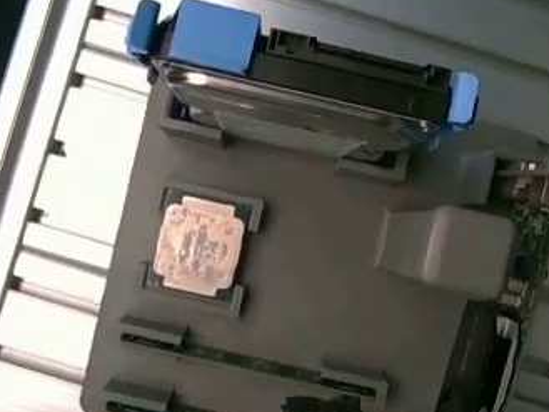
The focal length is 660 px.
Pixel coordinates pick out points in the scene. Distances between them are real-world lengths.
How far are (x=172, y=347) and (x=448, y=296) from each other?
15.2 cm

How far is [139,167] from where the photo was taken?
1.190 feet

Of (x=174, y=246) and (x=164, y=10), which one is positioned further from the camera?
(x=164, y=10)

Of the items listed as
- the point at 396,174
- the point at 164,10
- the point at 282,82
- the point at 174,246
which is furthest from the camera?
the point at 164,10

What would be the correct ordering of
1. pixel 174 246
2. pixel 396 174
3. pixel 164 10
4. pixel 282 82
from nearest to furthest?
pixel 282 82 < pixel 396 174 < pixel 174 246 < pixel 164 10

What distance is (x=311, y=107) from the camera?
221 millimetres

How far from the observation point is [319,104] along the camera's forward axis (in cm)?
21.8

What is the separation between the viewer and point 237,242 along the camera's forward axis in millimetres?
348

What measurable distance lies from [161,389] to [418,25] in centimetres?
24.9

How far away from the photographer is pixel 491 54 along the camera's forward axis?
1.224ft

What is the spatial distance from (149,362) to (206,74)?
19.7 centimetres

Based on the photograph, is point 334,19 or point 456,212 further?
point 334,19

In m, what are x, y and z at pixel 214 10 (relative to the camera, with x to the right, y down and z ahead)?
(-0.019, -0.063, 0.211)

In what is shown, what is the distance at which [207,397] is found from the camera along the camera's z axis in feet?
1.18

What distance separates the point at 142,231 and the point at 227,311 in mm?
64

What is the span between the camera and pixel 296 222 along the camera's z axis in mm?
362

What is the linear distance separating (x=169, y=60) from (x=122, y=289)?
0.18m

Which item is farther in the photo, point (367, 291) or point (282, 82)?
point (367, 291)

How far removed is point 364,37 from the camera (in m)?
0.37

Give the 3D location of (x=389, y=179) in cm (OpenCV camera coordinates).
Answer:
(5.8, -1.3, 33.0)

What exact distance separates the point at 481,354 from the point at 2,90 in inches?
11.41

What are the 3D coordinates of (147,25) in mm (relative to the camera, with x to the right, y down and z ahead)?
(-40, -57, 207)

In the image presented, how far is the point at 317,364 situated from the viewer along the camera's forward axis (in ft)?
1.18
